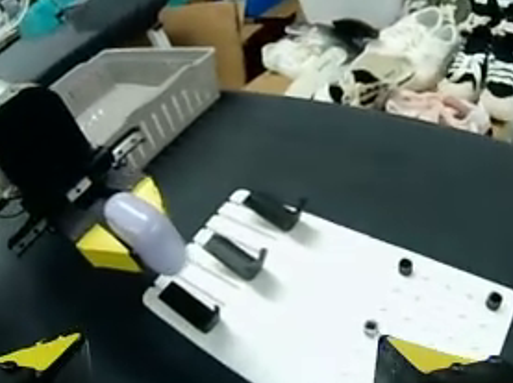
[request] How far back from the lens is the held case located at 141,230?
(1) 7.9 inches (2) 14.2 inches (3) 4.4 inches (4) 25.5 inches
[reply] 1
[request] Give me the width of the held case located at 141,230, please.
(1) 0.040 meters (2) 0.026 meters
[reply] 2
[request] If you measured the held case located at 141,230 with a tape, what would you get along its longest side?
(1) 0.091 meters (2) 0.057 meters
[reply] 2
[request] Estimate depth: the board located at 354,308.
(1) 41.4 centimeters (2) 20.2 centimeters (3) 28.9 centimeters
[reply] 3
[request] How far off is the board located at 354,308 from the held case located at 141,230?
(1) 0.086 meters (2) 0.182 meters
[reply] 2
